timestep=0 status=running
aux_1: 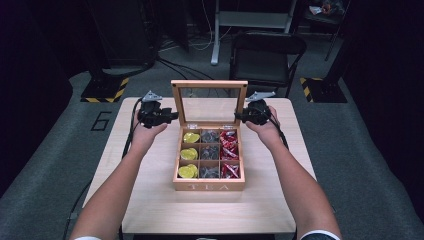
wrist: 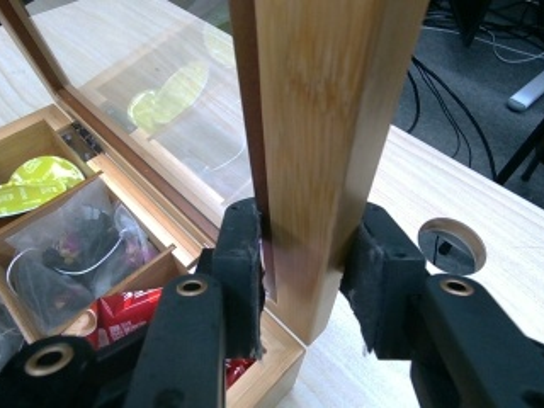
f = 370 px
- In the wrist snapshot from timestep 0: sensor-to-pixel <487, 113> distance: 135 cm
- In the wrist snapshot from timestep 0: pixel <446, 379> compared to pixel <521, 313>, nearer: pixel <446, 379>
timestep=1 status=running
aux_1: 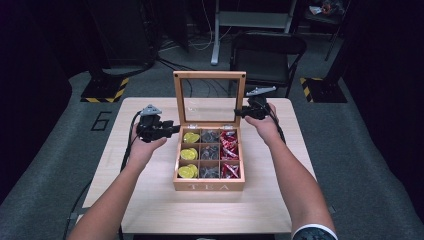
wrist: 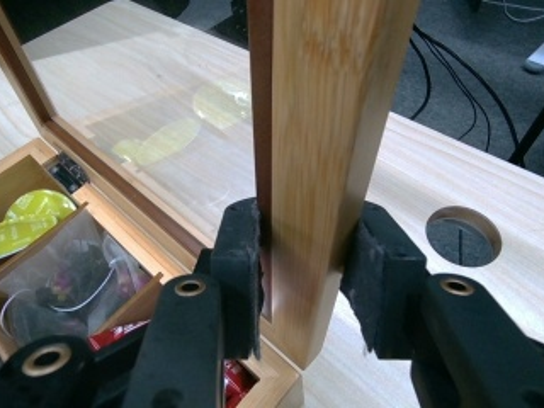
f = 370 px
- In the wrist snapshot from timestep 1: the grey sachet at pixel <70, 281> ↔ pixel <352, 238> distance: 16 cm
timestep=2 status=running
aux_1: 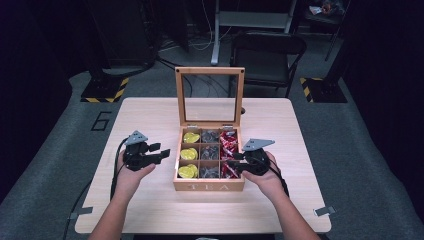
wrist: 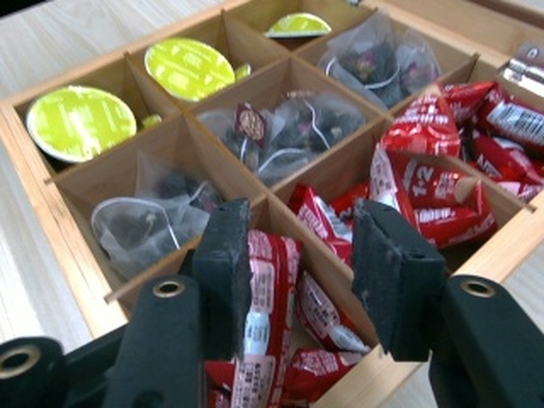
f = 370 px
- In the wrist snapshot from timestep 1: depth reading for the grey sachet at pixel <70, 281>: 19 cm
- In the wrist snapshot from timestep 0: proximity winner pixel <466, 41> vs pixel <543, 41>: pixel <466, 41>
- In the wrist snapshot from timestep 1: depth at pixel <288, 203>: 8 cm
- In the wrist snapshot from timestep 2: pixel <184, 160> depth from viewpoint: 20 cm
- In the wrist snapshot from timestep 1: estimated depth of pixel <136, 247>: 19 cm
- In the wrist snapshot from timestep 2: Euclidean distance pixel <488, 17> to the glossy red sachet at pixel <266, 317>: 19 cm
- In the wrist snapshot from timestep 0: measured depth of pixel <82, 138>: 23 cm
